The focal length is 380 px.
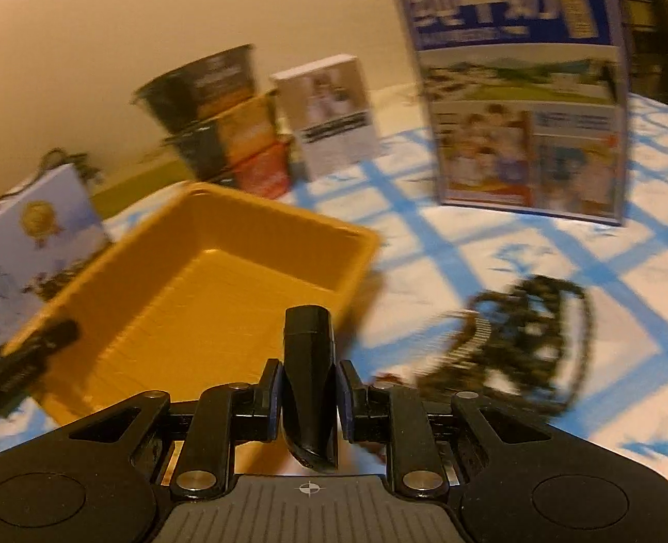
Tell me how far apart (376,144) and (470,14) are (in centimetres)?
32.7

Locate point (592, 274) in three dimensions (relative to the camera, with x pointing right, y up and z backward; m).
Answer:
(0.225, -0.002, -0.279)

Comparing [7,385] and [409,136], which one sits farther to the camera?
[409,136]

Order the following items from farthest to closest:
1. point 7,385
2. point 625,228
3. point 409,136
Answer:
point 409,136 → point 625,228 → point 7,385

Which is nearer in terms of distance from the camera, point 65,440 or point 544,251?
point 65,440

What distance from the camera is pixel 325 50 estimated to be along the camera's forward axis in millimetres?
1034

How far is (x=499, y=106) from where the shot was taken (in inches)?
13.10

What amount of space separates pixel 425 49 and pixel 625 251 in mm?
276

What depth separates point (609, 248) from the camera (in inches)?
11.64

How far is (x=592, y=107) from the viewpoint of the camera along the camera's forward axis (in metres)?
0.274

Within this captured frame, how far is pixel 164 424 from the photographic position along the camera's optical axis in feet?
0.257

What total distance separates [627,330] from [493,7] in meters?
0.295

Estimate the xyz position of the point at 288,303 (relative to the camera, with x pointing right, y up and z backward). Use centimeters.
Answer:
(-4.1, -2.9, -35.0)

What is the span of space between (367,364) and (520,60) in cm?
30.4

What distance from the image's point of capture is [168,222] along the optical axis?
0.350 metres

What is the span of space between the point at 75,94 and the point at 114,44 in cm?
21.0

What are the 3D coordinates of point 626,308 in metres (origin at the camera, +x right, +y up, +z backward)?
(0.231, -0.028, -0.238)

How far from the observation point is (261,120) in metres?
0.552

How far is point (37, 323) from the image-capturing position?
0.761ft

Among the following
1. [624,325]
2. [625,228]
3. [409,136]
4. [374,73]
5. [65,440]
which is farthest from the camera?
[374,73]

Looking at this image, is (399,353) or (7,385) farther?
(399,353)

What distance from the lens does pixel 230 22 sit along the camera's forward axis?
0.941m

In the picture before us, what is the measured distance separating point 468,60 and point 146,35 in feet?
3.411
